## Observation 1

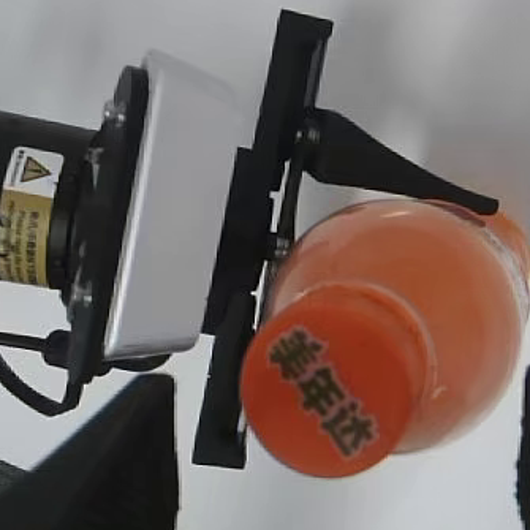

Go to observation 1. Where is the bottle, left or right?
right
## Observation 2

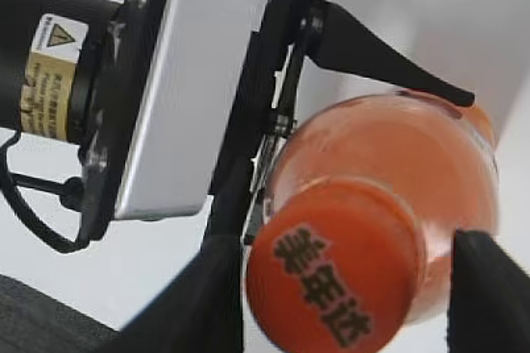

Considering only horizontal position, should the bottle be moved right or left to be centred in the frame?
left
